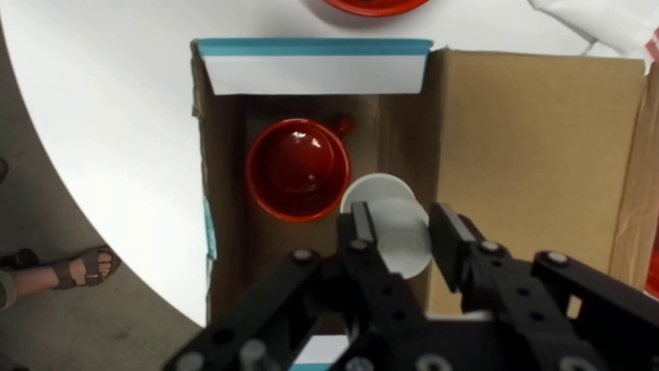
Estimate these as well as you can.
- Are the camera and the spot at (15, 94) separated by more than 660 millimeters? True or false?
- true
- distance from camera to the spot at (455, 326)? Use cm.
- 9.4 centimeters
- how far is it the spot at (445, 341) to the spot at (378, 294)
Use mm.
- 22 millimeters
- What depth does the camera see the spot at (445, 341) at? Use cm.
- 7.9 centimeters
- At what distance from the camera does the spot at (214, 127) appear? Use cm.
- 26.2 centimeters
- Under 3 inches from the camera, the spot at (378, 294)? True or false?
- false
